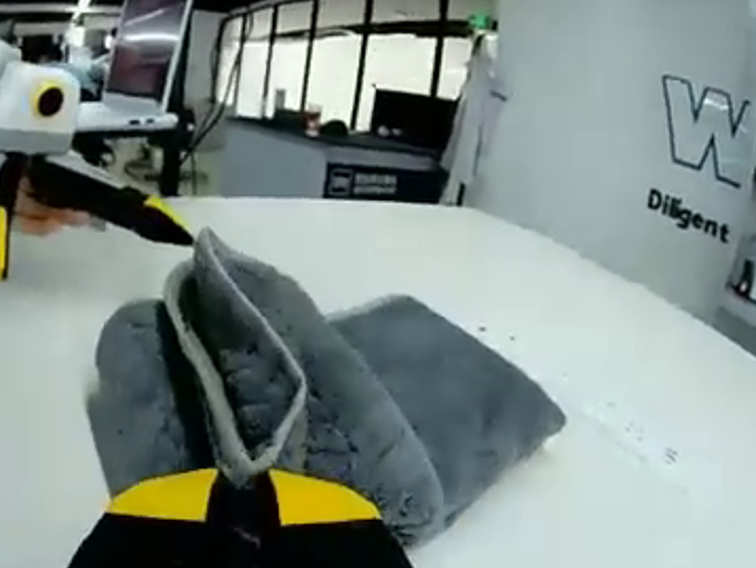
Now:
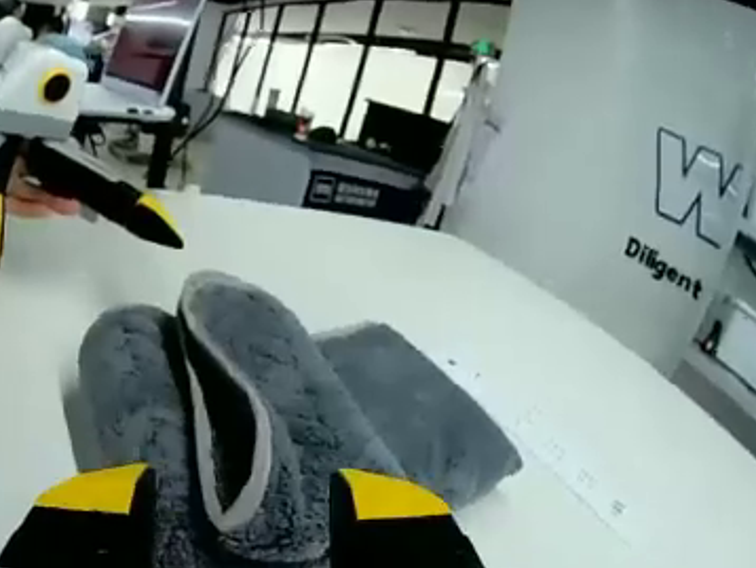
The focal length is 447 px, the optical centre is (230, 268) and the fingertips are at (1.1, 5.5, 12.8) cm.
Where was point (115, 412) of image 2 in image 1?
[130, 407]
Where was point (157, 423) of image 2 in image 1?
[168, 411]
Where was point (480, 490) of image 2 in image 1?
[525, 451]
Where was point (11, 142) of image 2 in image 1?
[13, 160]
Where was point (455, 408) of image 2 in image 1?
[490, 372]
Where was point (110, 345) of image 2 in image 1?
[122, 342]
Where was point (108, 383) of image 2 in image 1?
[123, 380]
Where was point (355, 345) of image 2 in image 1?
[378, 320]
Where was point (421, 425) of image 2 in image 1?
[454, 391]
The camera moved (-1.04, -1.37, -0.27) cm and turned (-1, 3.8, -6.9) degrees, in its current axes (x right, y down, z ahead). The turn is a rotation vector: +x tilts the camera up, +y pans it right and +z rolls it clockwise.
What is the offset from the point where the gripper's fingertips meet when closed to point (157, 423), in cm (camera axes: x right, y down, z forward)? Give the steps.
In image 1: (168, 411)
Lens distortion: too large to triangulate
Depth by eye ≈ 17.8 cm
Right of the camera ≈ -3.1 cm
Down from the camera ≈ 6.5 cm
Offset = (right, down, depth) − fingertips = (-3.1, 6.5, 17.8) − (1.1, 5.5, 12.8) = (-4.2, 1.0, 5.0) cm
Is that point where the fingertips would close? no
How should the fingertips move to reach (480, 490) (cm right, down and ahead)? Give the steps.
In image 1: (525, 451)
Lens distortion: too large to triangulate
Depth by eye ≈ 20.6 cm
Right of the camera ≈ 14.5 cm
Down from the camera ≈ 12.9 cm
Offset = (right, down, depth) − fingertips = (14.5, 12.9, 20.6) − (1.1, 5.5, 12.8) = (13.4, 7.4, 7.8) cm
Is that point where the fingertips would close? no
